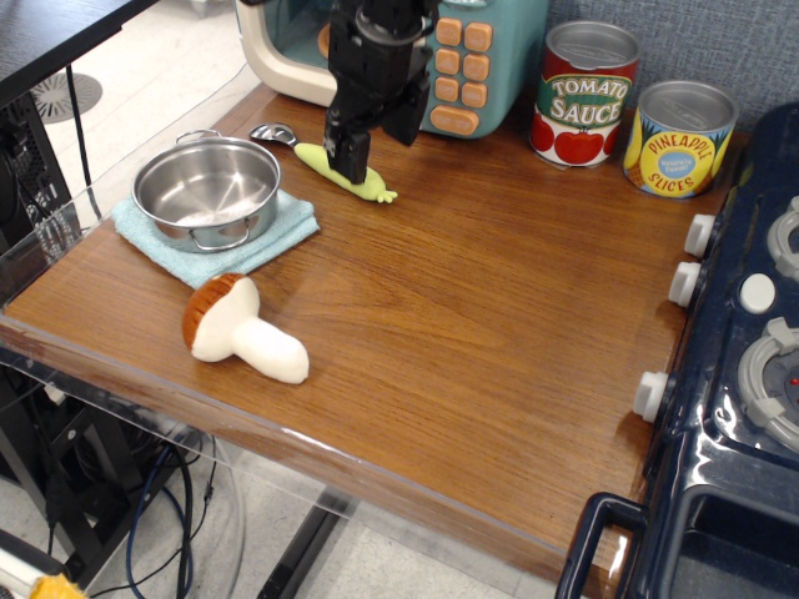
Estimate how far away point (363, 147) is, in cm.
48.2
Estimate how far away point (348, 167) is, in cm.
50.9
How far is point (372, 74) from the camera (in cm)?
46.2
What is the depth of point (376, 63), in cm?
45.4
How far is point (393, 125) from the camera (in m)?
0.54
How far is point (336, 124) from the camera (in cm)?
45.9
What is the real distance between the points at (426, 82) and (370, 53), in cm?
7.1
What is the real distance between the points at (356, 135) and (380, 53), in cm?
5.4
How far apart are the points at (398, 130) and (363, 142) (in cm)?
7.2
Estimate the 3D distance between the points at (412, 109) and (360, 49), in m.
0.07
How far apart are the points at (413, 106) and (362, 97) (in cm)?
5.4
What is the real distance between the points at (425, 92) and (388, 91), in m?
0.05
